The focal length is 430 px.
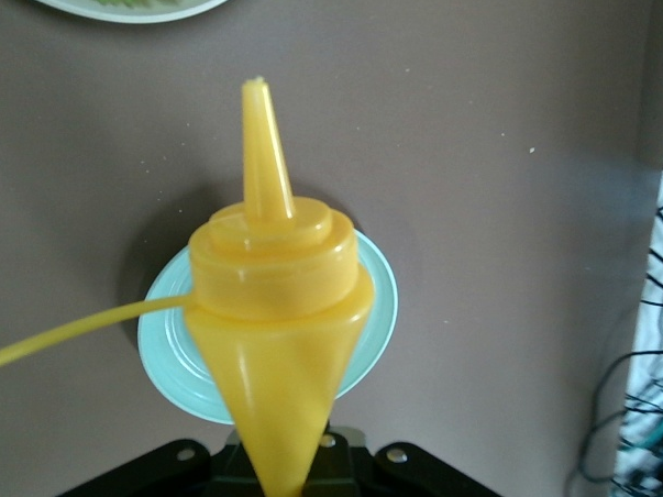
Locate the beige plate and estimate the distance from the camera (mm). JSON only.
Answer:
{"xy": [122, 8], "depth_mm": 211}

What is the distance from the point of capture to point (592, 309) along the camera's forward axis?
0.49m

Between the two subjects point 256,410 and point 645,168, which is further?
point 645,168

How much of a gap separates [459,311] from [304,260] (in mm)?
360

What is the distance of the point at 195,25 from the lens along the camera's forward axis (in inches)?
9.66

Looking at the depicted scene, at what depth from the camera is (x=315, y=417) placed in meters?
0.10

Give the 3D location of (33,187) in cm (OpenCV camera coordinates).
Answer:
(-17.9, -3.7, 25.5)

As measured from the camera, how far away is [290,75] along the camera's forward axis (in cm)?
27.3

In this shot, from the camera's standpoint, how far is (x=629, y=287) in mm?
498

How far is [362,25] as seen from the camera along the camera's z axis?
27.4cm

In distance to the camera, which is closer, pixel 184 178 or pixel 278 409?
pixel 278 409

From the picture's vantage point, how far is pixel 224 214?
0.11m

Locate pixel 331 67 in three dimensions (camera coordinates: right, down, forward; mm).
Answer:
(0, -118, 279)

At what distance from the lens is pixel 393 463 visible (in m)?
0.10

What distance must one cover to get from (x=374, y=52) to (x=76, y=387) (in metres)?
0.33

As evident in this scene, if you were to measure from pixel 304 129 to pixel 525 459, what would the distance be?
0.58m

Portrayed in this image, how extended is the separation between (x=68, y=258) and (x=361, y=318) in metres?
0.21

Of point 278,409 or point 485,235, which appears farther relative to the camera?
point 485,235
